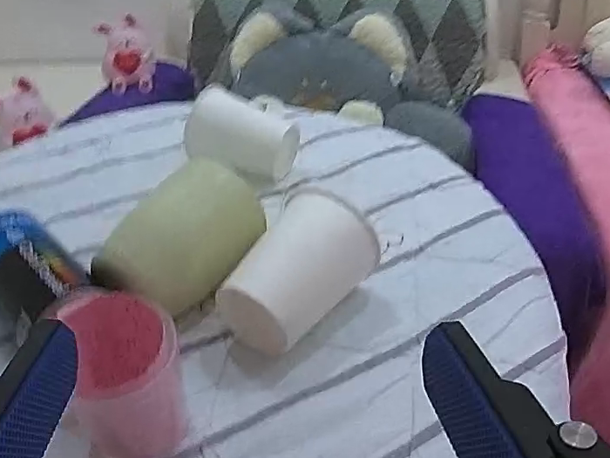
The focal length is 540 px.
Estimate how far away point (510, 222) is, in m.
0.404
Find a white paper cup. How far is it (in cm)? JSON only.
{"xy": [317, 254], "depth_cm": 30.0}
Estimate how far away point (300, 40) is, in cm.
103.5
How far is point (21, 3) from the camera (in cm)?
152.9
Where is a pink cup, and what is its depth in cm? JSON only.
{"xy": [128, 396], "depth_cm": 21.4}
